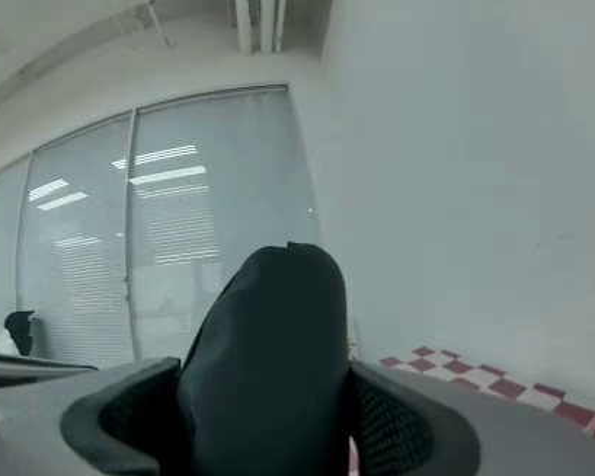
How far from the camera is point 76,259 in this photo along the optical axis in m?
0.931

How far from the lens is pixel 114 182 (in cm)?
105.4

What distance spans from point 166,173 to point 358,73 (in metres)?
1.180

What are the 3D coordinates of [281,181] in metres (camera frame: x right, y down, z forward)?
(-0.085, -0.317, 1.211)

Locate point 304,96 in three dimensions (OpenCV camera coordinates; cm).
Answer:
(7.0, -92.5, 133.6)

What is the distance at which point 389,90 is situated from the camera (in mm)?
819

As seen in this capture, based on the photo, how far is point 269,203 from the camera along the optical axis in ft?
3.865

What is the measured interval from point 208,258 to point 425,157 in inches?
41.11

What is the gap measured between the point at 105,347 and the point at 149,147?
1.245m

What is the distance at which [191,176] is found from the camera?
1144mm

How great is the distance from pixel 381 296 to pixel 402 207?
0.432 meters

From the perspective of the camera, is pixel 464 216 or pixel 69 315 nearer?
pixel 464 216

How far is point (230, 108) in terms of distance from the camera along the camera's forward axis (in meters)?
1.266

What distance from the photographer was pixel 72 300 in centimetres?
88.1

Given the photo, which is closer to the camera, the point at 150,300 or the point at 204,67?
the point at 150,300

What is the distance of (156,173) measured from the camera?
1116 millimetres

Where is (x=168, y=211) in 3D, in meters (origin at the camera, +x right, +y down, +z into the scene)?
(-0.710, -0.156, 1.086)

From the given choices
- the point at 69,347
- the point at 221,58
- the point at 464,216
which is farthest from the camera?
the point at 221,58

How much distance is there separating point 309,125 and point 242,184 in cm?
55.4

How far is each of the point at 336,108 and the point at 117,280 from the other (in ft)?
5.477

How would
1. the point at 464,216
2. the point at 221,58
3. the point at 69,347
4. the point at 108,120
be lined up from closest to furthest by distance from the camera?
1. the point at 464,216
2. the point at 69,347
3. the point at 108,120
4. the point at 221,58

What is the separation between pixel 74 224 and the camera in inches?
37.98

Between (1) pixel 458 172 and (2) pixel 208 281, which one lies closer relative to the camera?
(1) pixel 458 172
